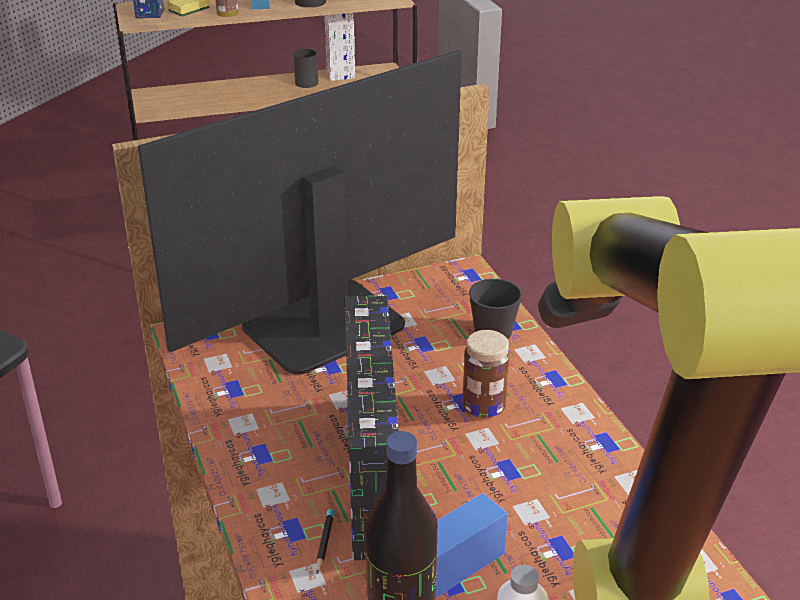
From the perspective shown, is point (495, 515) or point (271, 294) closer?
point (495, 515)

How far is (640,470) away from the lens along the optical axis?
1.03 metres

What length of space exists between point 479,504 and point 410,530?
9.24 inches

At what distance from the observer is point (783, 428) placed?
2842 millimetres

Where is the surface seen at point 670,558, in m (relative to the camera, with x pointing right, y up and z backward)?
(0.257, -0.246, -1.063)

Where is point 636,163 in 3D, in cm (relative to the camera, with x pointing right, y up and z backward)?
(85.3, 49.2, -402.6)

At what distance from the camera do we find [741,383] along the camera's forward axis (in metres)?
0.85

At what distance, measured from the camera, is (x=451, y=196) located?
1.81 m

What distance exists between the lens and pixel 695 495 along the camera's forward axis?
0.98 meters

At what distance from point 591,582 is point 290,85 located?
7.846ft

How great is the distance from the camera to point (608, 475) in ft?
4.90

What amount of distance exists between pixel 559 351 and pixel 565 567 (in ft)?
1.43

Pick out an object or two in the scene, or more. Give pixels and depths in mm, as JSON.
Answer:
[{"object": "bottle", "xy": [401, 531], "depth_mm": 1133}, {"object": "cup", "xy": [495, 305], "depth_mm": 1766}]

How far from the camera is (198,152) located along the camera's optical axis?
147.0cm

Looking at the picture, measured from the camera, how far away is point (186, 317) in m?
1.59

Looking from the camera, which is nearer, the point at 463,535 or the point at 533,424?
the point at 463,535

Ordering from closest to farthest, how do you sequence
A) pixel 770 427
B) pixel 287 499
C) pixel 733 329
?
pixel 733 329, pixel 287 499, pixel 770 427

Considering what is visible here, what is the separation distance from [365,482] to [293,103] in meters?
0.54
